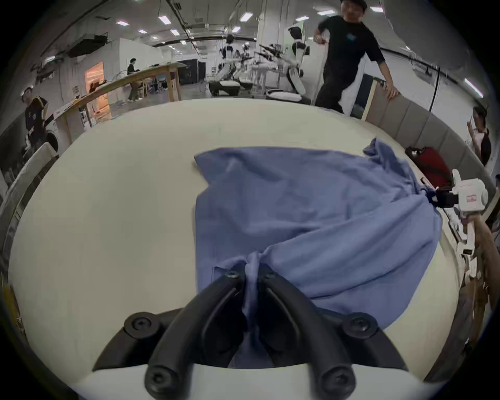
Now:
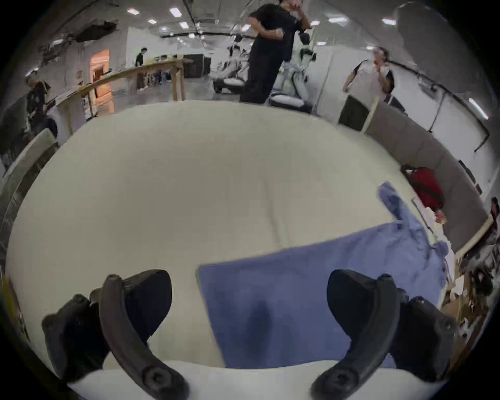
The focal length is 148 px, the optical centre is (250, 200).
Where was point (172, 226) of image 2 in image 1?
[159, 205]
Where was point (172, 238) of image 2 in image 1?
[158, 216]
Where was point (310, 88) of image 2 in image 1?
[306, 83]
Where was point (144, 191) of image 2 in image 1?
[136, 176]
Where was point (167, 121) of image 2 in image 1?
[163, 118]
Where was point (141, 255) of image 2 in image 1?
[125, 235]
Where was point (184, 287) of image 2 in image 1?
[166, 267]
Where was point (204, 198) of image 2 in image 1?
[194, 176]
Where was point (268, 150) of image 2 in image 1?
[263, 132]
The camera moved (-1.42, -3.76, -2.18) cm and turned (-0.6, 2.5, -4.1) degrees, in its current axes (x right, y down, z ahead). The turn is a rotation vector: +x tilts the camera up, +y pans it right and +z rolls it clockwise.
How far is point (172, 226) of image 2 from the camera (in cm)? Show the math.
In image 1: (159, 205)
Lens distortion: too large to triangulate
Depth ≈ 17.1 cm
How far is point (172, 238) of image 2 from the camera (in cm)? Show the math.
In image 1: (158, 216)
Lens distortion: too large to triangulate
Depth ≈ 16.1 cm
